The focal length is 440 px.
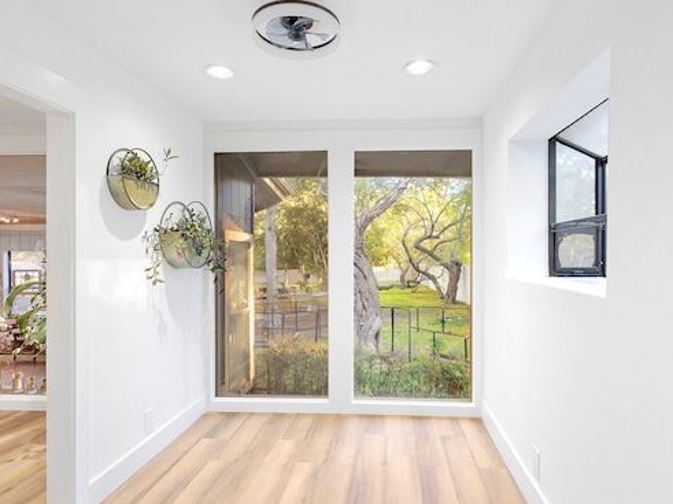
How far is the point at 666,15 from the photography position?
1062mm

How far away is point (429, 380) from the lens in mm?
3427

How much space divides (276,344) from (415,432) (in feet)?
4.17

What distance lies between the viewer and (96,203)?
7.45 ft

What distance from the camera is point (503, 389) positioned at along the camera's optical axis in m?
2.65

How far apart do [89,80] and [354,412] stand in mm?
2768

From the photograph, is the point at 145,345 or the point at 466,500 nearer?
the point at 466,500

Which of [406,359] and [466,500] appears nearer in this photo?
[466,500]

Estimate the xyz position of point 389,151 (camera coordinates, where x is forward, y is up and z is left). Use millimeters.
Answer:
(3419, 789, -424)

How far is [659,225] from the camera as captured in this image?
110 centimetres

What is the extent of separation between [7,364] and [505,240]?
4308 millimetres

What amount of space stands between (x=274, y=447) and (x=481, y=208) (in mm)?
2228

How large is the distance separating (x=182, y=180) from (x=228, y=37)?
52.0 inches

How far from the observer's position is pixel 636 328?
1.20 metres

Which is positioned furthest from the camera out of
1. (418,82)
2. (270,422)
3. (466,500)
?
(270,422)

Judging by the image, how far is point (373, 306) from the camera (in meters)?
3.47

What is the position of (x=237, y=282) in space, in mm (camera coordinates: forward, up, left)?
(3623, -249, 790)

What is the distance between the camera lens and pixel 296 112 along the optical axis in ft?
10.6

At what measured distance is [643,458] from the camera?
3.83 feet

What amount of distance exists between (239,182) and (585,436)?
9.69 feet

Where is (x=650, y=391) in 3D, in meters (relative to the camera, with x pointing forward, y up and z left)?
(1.13, -0.38, -0.85)

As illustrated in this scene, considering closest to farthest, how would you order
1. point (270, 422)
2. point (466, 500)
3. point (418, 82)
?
point (466, 500) < point (418, 82) < point (270, 422)

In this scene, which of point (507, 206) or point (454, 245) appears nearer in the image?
point (507, 206)
